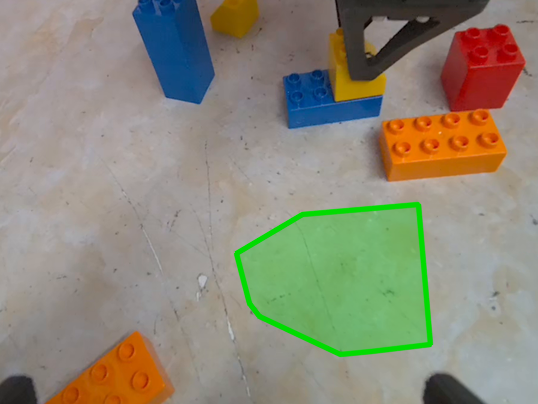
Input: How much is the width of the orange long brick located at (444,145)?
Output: 3.5 cm
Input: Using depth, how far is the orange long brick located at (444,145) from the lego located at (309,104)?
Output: 8.4 cm
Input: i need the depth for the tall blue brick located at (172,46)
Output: 27.8 cm
